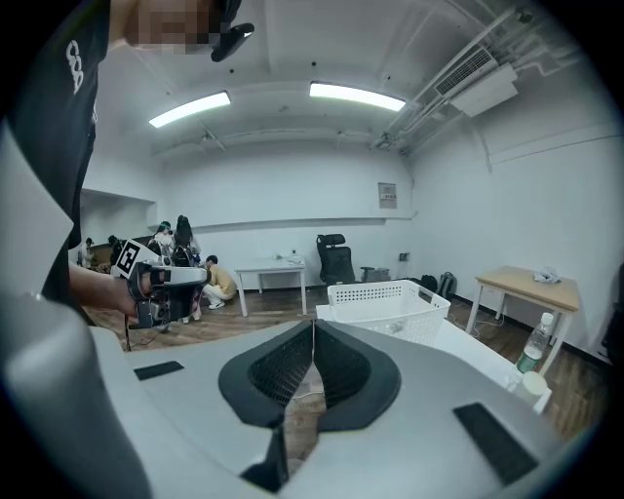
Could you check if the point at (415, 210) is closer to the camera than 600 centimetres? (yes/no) Yes.
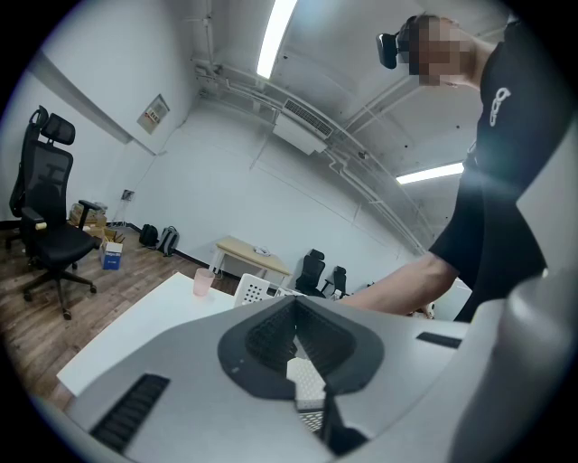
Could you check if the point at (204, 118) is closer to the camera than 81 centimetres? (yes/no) No.
